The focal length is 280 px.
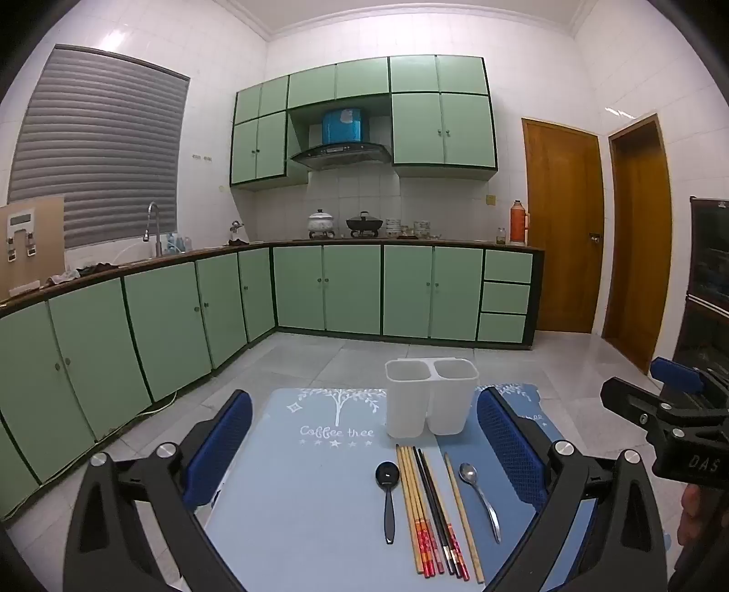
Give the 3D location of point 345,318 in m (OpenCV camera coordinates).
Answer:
(-0.150, 0.067, 2.204)

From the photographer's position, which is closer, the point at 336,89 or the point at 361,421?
the point at 361,421

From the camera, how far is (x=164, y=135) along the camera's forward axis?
4.567 feet

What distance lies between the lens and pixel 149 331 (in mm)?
1111

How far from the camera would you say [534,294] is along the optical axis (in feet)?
5.79

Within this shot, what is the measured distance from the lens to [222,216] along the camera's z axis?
2.25 metres

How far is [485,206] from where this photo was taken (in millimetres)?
2173

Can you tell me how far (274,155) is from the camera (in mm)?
2075

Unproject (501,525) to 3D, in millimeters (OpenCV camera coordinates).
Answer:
(177, 279, 246)

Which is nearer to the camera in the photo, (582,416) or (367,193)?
(582,416)

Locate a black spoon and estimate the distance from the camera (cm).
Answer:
(387, 493), 31.9 cm

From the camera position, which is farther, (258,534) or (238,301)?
(238,301)

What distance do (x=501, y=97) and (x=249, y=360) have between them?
10.293 feet

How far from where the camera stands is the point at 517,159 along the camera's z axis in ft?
6.43

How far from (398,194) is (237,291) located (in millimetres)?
1585

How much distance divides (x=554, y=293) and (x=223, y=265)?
2.77m

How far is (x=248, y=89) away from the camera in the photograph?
6.314 feet

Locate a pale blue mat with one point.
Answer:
(291, 491)

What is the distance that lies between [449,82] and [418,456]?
93.37 inches
